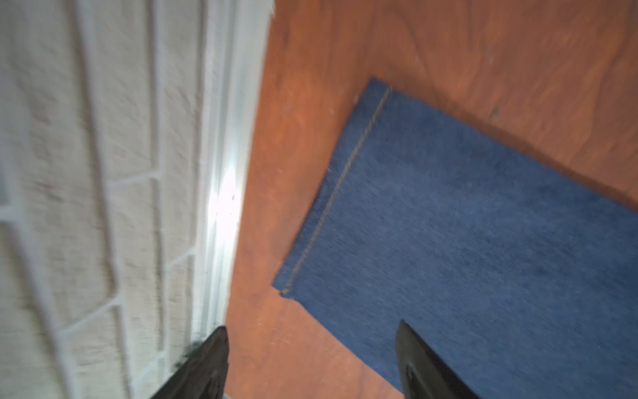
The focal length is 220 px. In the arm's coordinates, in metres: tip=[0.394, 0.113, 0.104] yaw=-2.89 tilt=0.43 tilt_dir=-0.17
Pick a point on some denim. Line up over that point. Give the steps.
Denim: pixel (462, 241)
Where the gripper would land: (355, 244)
Error right in the picture ≈ 0.068 m
Error up in the picture ≈ 0.015 m
Picture right, in the arm's axes = (cos(yaw), sin(yaw)) = (cos(-2.89), sin(-2.89)) = (-0.969, -0.249)
Picture up, in the arm's axes = (-sin(yaw), cos(yaw)) = (0.249, -0.969)
Move = error right * picture right + error up * picture up = 0.068 * (-0.969, -0.249) + 0.015 * (0.249, -0.969) = (-0.062, -0.031) m
Goal = tip + move = (0.394, 0.113) + (-0.062, -0.031) = (0.332, 0.082) m
Length of the move = sqrt((-0.062)^2 + (-0.031)^2) = 0.069 m
Lined up already (within 0.02 m)? 0.069 >= 0.02, so no
